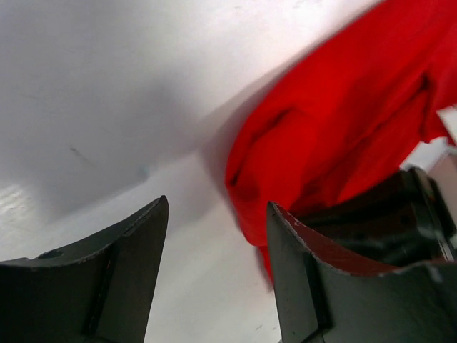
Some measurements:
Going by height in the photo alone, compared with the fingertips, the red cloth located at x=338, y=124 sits higher.
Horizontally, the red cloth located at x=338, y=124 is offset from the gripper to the right.
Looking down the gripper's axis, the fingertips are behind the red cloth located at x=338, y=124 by 10.8 centimeters.
